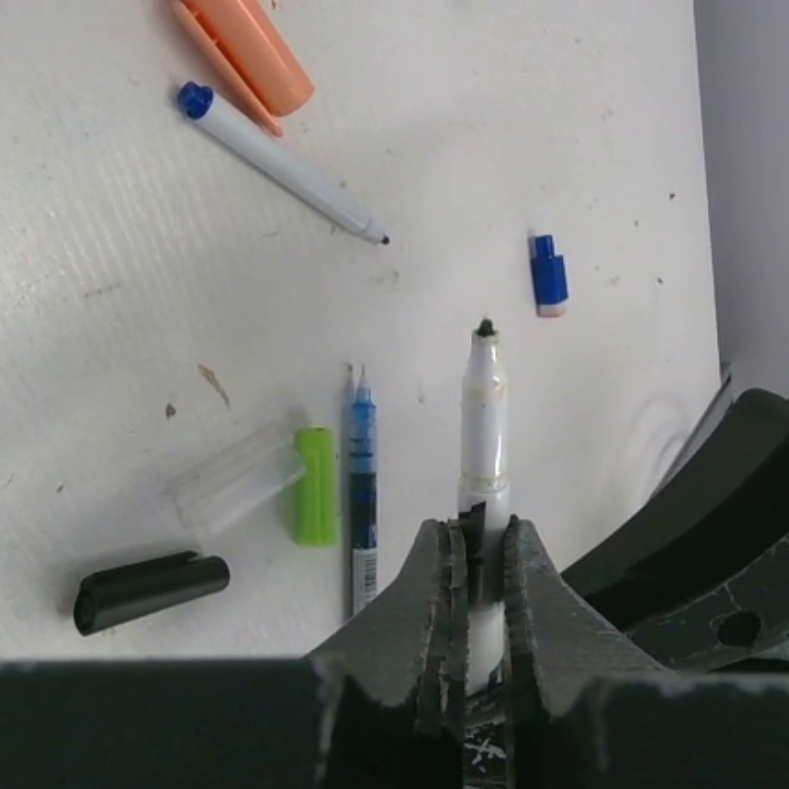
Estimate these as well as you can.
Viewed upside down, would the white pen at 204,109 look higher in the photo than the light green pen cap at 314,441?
no

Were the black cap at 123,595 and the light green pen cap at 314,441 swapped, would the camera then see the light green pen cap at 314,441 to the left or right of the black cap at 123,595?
left

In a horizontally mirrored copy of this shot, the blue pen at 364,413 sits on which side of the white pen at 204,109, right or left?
left

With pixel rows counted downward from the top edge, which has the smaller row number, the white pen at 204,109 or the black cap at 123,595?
the white pen

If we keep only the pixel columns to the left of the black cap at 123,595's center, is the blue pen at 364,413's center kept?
no

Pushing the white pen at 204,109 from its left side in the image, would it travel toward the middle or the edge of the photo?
the middle

